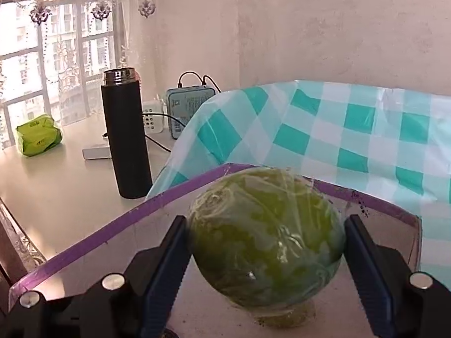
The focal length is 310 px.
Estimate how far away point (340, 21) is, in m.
0.936
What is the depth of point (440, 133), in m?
0.534
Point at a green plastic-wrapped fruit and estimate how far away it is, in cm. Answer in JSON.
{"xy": [265, 236], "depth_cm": 9.4}
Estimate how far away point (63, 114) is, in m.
1.024
